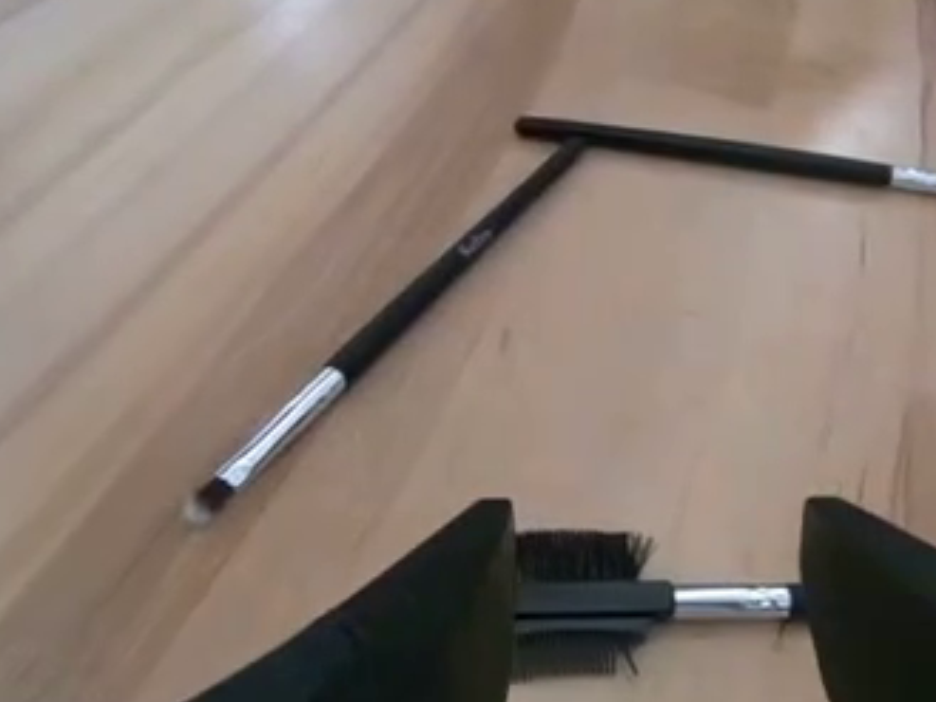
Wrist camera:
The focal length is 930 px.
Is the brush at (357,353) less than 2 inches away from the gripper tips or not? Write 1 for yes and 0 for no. 0
